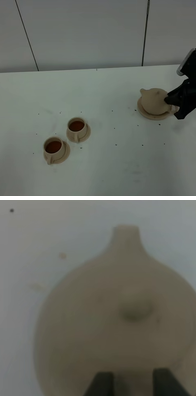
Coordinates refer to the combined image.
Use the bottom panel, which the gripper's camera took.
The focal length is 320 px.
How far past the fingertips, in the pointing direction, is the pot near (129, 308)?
0.073m
